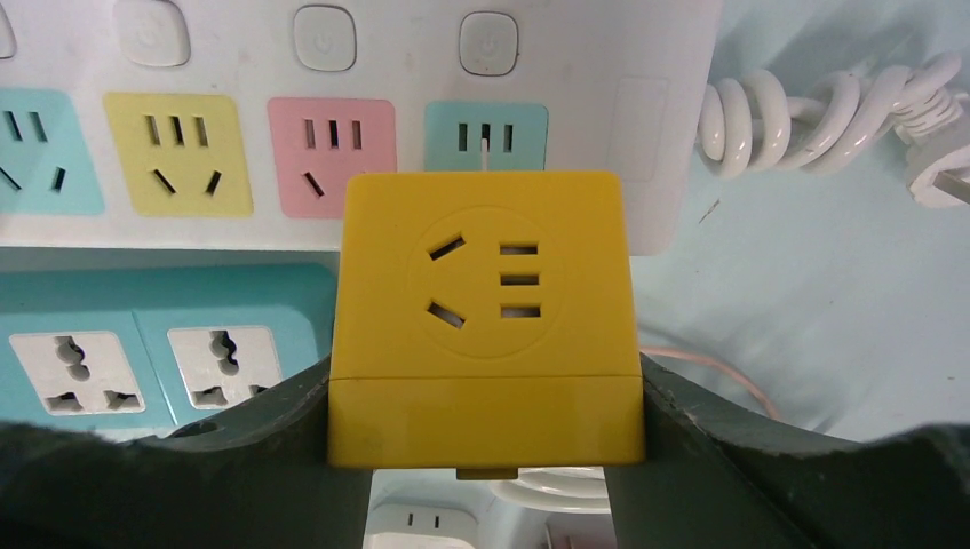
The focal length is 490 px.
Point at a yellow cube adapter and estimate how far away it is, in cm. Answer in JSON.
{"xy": [486, 380], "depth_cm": 8.9}
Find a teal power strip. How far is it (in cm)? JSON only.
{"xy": [98, 326], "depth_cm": 15.4}
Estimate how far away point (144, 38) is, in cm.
12.0
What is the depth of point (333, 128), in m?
0.132
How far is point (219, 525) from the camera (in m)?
0.057
